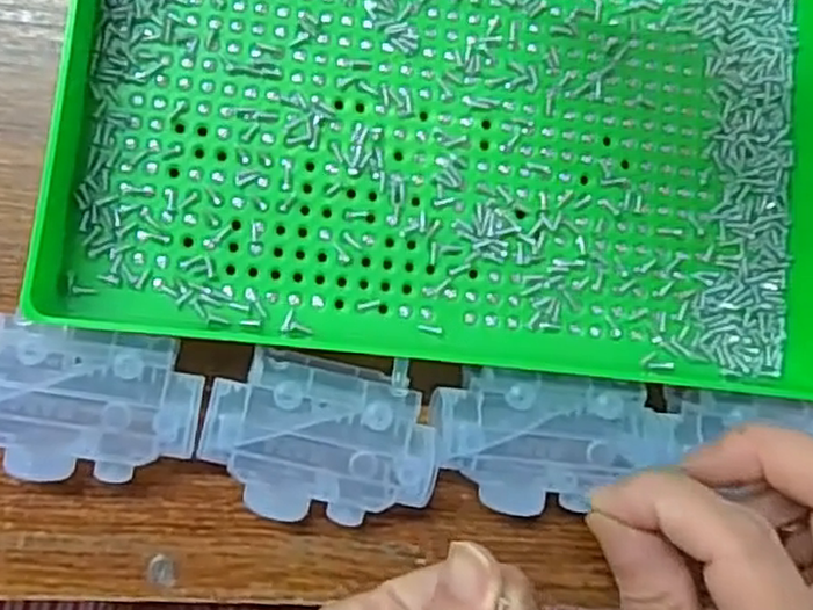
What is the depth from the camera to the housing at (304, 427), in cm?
24.6
